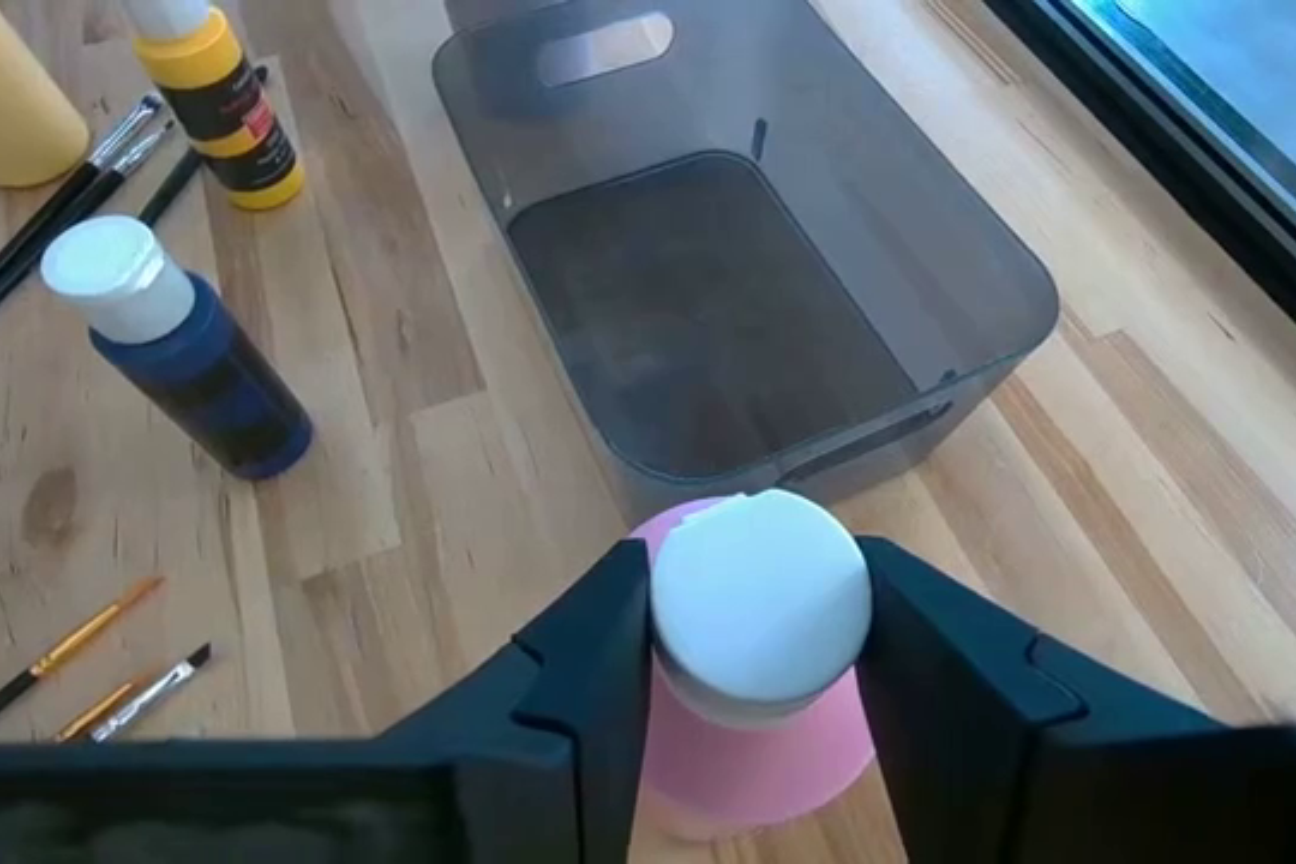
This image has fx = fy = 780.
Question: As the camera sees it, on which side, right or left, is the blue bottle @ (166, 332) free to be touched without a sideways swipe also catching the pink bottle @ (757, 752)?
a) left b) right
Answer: a

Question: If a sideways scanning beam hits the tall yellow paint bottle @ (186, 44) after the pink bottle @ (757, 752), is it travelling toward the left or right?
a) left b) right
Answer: a

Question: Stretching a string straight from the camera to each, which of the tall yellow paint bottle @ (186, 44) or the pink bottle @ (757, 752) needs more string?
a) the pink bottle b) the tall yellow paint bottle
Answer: b

